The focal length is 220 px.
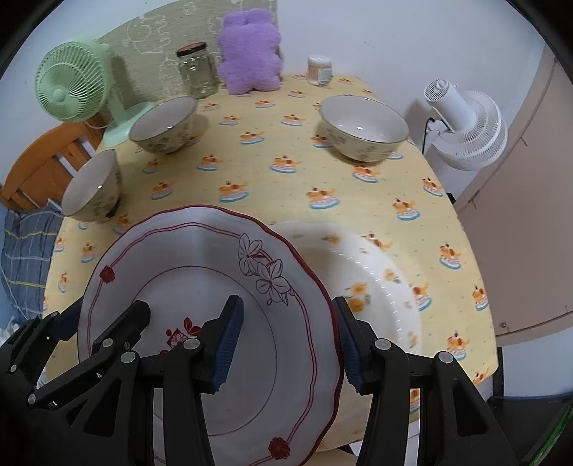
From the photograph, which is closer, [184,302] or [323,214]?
[184,302]

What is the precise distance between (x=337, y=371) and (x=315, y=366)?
11mm

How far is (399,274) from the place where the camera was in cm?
18.1

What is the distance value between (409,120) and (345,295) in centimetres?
74.8

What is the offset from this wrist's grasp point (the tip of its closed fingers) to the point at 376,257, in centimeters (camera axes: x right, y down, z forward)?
(8.2, -2.6, 6.0)

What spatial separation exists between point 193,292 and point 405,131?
30.7 cm

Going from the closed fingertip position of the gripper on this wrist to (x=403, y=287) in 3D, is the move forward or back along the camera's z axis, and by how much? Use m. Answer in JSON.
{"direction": "forward", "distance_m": 0.047}

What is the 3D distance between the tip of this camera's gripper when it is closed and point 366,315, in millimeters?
98

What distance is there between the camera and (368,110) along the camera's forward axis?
27.5cm

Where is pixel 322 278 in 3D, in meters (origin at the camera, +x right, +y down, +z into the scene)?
(0.035, 0.030, 0.202)

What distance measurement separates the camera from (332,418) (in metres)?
0.08

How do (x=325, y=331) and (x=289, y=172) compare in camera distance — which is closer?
(x=325, y=331)

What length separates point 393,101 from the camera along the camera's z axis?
1.764ft

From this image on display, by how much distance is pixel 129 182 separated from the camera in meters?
0.30

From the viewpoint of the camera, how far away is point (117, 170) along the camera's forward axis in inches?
9.37

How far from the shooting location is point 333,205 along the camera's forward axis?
0.866 ft

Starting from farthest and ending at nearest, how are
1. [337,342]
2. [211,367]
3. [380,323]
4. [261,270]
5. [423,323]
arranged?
[423,323]
[380,323]
[261,270]
[337,342]
[211,367]

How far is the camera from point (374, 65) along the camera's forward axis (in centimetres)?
42.8

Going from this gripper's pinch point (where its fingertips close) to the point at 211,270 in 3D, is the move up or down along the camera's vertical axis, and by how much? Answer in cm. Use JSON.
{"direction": "up", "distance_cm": 2.1}

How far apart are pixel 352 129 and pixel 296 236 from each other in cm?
21.1

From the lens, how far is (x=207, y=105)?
1.281 feet

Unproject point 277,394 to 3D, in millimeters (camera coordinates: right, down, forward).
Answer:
(-4, 81, 101)

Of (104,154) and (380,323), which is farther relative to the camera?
(104,154)

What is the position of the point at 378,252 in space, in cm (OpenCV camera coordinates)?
(8.6, 0.6, 19.1)

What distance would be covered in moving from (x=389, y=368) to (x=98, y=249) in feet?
1.23

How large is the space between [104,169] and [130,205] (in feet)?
0.25

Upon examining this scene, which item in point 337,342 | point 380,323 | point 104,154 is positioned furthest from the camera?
point 104,154
